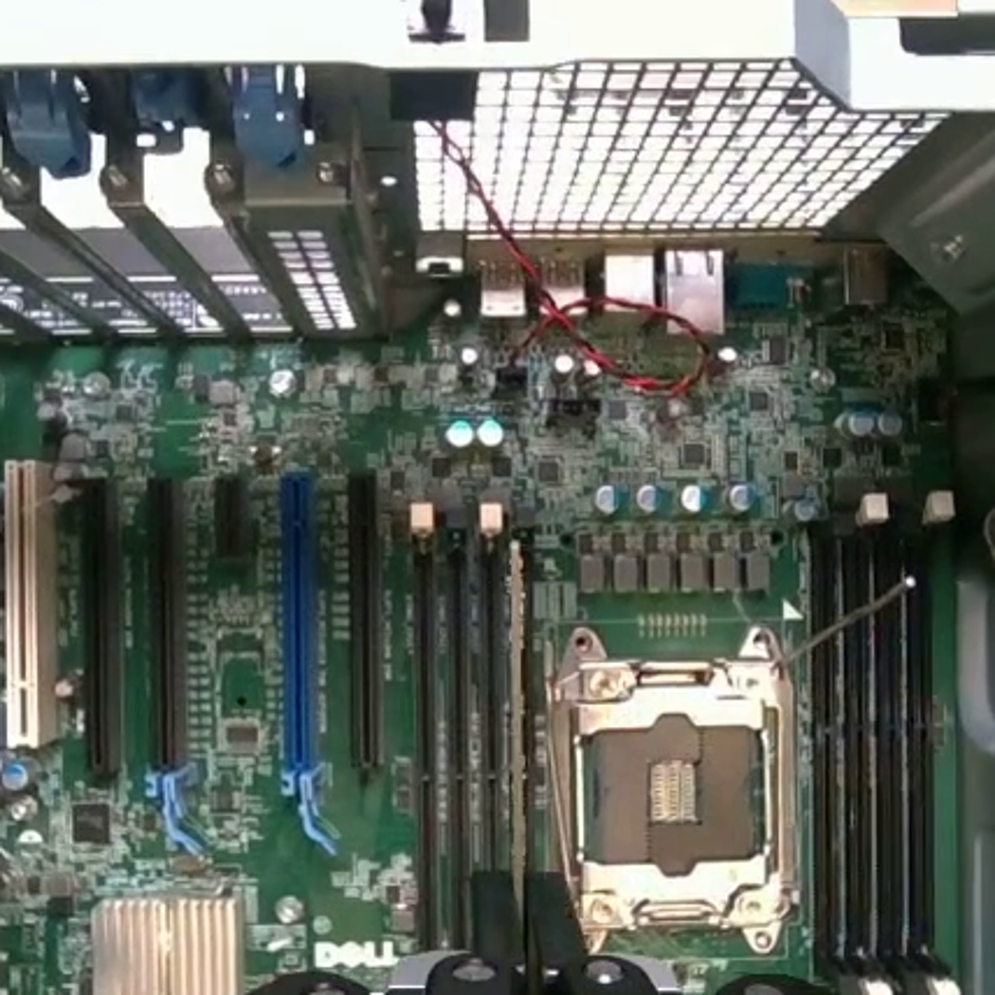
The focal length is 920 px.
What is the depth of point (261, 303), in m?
0.25
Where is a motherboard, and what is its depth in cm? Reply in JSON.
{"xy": [317, 633], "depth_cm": 28.7}
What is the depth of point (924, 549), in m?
0.29
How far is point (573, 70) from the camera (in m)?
0.14
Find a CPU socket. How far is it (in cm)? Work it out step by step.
Pixel: (673, 754)
Endpoints: (673, 663), (673, 926)
Size in pixels = 926 - 663 = 263 px
Actual size ~ 8.2 cm
Distance = focal length * actual size / size in pixels = 920 * 8.2 / 263 = 28.7 cm
